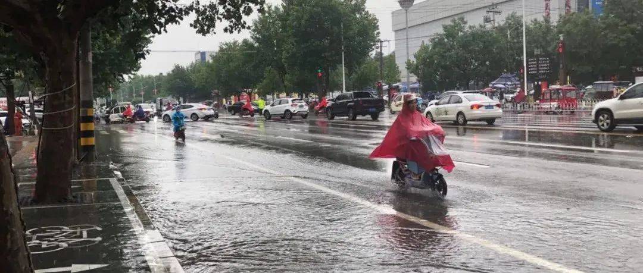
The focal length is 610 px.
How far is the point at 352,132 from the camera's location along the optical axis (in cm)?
2422

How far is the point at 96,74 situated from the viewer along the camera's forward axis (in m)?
30.8

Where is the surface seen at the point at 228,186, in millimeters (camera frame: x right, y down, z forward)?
(-1569, 842, 10289)

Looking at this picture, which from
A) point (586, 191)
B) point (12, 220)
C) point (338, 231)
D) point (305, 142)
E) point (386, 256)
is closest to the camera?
point (12, 220)

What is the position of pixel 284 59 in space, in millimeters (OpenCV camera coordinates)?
(-3445, -7111, 56562)

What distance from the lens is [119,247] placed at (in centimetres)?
598

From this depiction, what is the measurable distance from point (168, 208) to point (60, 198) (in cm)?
175

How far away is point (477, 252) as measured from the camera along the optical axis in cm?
554

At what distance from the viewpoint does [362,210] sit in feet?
25.6

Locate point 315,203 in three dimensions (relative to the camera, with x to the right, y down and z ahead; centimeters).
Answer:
(-8, 92, 839)

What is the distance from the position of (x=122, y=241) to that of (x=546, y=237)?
4.27 metres

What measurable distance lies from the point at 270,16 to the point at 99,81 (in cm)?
3331

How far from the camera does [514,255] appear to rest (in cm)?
539

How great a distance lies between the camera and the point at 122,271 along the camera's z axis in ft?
17.0

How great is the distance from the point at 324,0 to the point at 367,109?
2040cm

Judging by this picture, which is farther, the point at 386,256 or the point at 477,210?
the point at 477,210

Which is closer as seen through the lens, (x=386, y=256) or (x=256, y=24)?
(x=386, y=256)

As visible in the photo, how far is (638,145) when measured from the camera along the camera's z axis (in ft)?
49.0

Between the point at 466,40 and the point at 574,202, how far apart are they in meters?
58.6

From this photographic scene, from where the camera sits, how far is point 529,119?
31109 mm

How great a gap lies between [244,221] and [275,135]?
16384 millimetres

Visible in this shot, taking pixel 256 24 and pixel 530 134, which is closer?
pixel 530 134

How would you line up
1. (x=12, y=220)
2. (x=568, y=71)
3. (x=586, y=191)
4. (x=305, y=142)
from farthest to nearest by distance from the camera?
1. (x=568, y=71)
2. (x=305, y=142)
3. (x=586, y=191)
4. (x=12, y=220)
